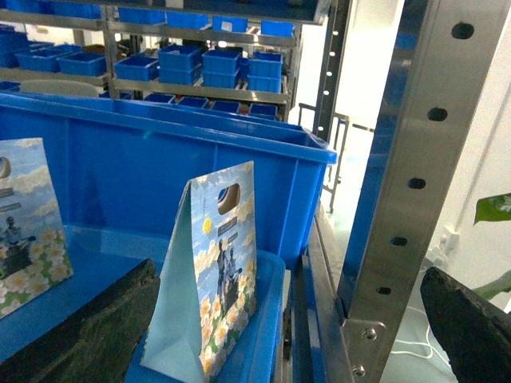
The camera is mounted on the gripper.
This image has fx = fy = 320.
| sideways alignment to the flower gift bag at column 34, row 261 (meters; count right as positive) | -0.24 |
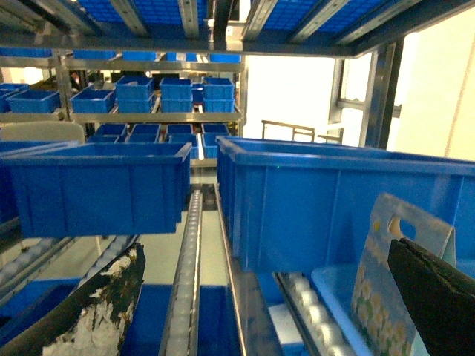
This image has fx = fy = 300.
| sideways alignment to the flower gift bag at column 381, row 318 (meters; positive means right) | 0.12 |
